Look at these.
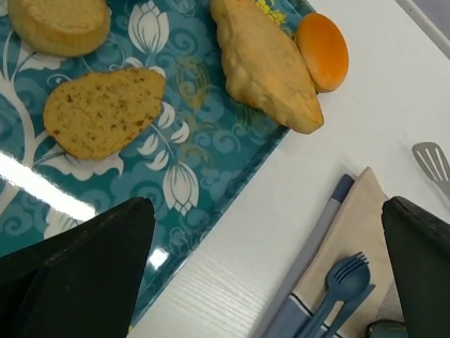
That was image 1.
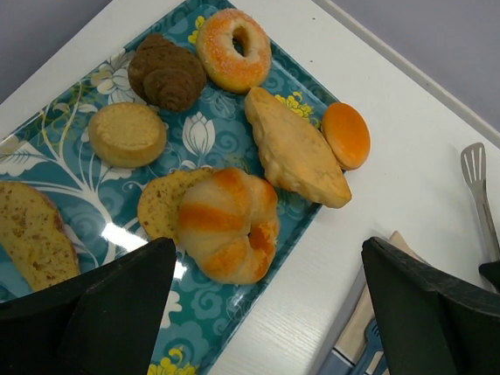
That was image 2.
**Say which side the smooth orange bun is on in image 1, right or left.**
right

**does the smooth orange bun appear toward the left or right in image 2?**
right

